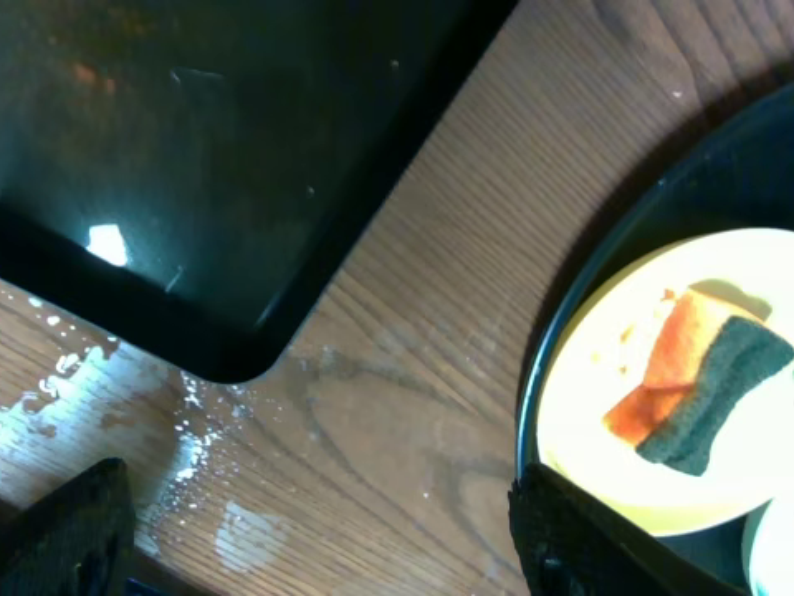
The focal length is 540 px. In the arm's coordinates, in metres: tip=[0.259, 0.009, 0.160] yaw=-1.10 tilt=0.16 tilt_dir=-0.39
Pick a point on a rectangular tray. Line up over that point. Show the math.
Rectangular tray: pixel (184, 134)
Where the gripper would land: (278, 248)
Offset right in the picture ≈ -0.039 m
Offset up in the picture ≈ 0.051 m
Picture right, in the arm's axes = (cos(yaw), sin(yaw)) = (cos(-1.10), sin(-1.10)) = (0.454, -0.891)
Picture up, in the arm's axes = (-sin(yaw), cos(yaw)) = (0.891, 0.454)
Move = offset right × picture right + offset up × picture up = -0.039 × (0.454, -0.891) + 0.051 × (0.891, 0.454) = (0.028, 0.058) m
New position = tip + move = (0.259, 0.009) + (0.028, 0.058) = (0.287, 0.067) m
Distance to move = √(0.028² + 0.058²) = 0.064 m
Lined up before moving (within 0.02 m)? 0.064 ≥ 0.02, so no
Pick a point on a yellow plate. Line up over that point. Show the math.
Yellow plate: pixel (770, 270)
Where the gripper would land: (278, 248)
Offset right in the picture ≈ 0.245 m
Offset up in the picture ≈ -0.010 m
Picture right, in the arm's axes = (cos(yaw), sin(yaw)) = (cos(-1.10), sin(-1.10)) = (0.454, -0.891)
Picture up, in the arm's axes = (-sin(yaw), cos(yaw)) = (0.891, 0.454)
Move = offset right × picture right + offset up × picture up = 0.245 × (0.454, -0.891) + (-0.010) × (0.891, 0.454) = (0.102, -0.223) m
New position = tip + move = (0.259, 0.009) + (0.102, -0.223) = (0.361, -0.214) m
Distance to move = √(0.102² + (-0.223)²) = 0.245 m
Lined up before moving (within 0.02 m)? 0.245 ≥ 0.02, so no
